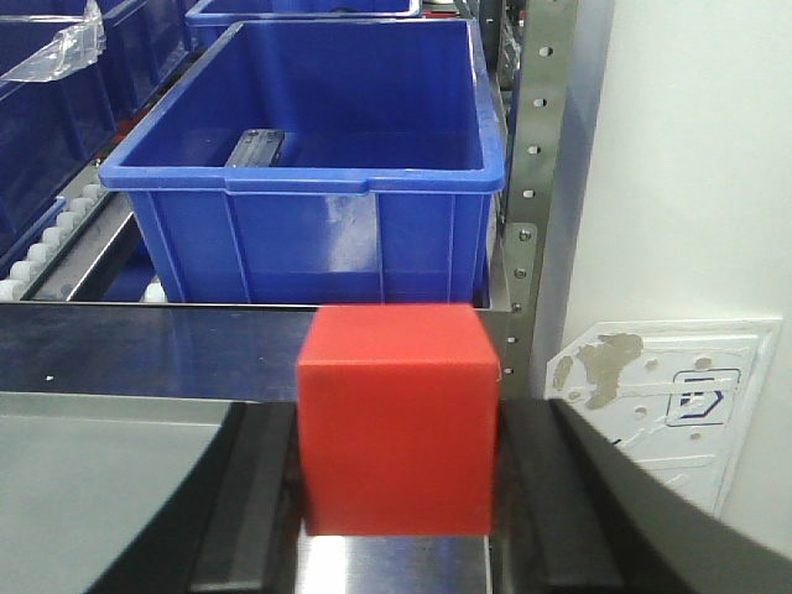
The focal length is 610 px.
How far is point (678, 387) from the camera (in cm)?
87.5
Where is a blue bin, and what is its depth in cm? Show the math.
Location: (369, 209)
Edges: (105, 161), (501, 161)
Size in the image = 501 - 105 = 396 px
Actual size ≈ 35.1 cm
Distance from the camera = focal length × actual size / size in the image = 610 × 35.1 / 396 = 54.1 cm
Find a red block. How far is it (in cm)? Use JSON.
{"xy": [397, 380], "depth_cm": 9.6}
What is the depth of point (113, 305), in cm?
59.3
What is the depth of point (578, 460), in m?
0.091
